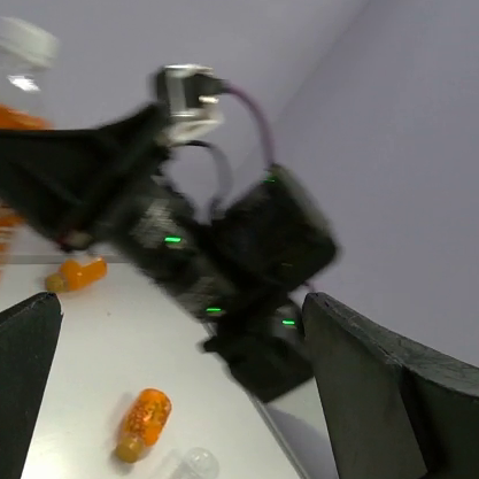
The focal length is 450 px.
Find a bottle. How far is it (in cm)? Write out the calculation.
Location: (141, 427)
Opposite edges: (125, 460), (160, 390)
Size in the image = √((160 − 125)² + (460 − 390)²) = 78 px
Actual size ≈ 12.2 cm
Distance from the camera = focal length × actual size ÷ size in the image = 450 × 12.2 ÷ 78 = 70.4 cm
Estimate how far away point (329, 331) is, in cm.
12.2
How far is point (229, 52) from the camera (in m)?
0.797
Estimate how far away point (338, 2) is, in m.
0.838
